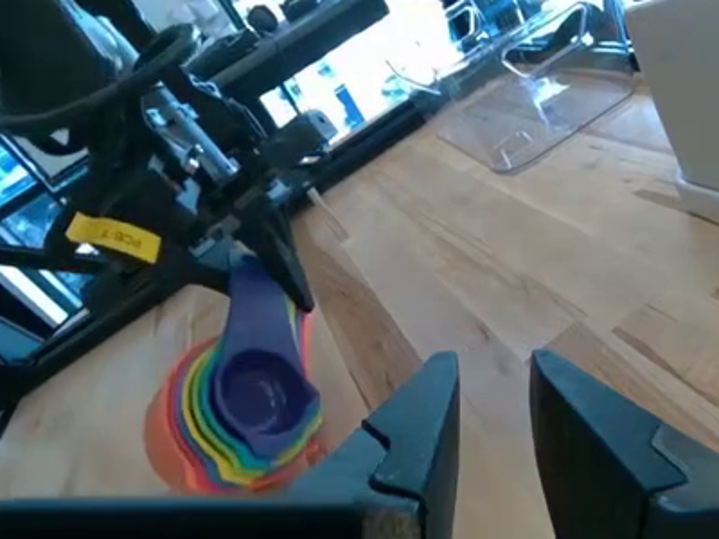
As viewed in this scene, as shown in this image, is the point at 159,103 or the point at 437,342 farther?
the point at 437,342

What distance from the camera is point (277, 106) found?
1.126 m

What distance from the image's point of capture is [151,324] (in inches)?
27.42

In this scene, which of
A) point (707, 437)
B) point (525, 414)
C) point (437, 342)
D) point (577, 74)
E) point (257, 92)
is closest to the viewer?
point (707, 437)

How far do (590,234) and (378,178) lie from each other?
0.342 meters

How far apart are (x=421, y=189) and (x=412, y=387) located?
50.4 cm

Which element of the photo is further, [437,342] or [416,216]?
[416,216]

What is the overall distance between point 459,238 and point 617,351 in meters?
0.198

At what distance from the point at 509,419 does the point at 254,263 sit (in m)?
0.184

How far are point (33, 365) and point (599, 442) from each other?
0.790 m

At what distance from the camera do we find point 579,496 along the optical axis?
0.076m

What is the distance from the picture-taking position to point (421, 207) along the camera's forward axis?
1.779 feet

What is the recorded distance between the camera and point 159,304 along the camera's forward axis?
73.4cm

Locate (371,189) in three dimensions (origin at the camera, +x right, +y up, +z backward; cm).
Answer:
(1.5, 8.9, -65.5)

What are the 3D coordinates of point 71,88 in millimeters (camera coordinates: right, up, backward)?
(-123, 78, -272)

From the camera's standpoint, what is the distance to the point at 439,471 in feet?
0.221

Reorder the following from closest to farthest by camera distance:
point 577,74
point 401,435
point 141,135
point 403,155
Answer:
point 401,435, point 141,135, point 577,74, point 403,155

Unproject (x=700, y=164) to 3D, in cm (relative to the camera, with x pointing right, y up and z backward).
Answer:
(17.8, 5.5, -28.2)

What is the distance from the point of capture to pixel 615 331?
0.286m

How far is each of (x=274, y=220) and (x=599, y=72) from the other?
38.3 cm

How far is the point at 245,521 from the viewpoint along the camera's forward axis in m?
0.035

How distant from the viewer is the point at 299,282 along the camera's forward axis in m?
0.377
